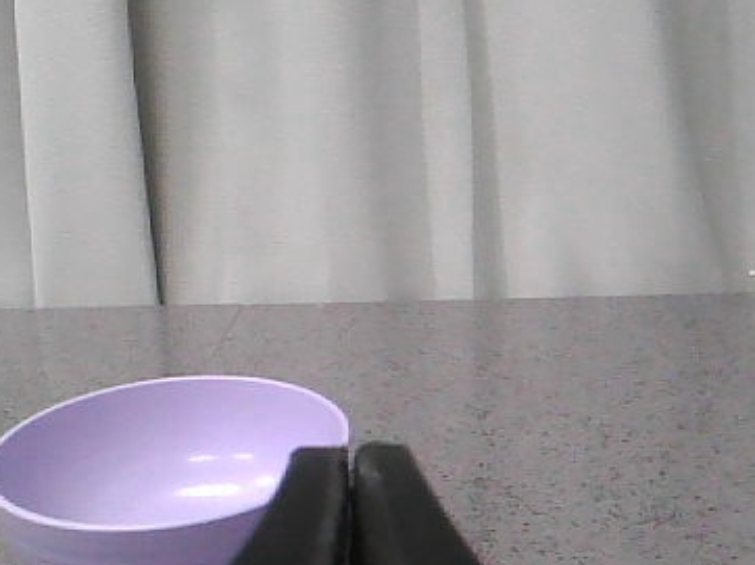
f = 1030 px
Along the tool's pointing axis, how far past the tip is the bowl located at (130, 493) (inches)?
10 inches ahead.
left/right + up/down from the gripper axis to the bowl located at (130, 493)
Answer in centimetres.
Go 9 centimetres to the left and 17 centimetres down.
